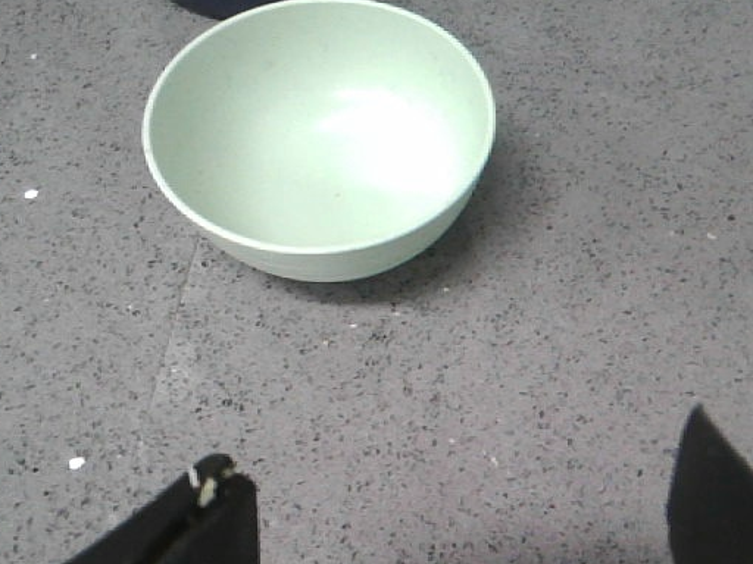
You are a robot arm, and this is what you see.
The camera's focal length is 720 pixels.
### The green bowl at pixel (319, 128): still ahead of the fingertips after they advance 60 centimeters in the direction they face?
no

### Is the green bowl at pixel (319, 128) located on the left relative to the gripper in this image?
yes

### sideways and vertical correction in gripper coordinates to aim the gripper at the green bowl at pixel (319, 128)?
left: 6.3 centimeters, up: 2.8 centimeters

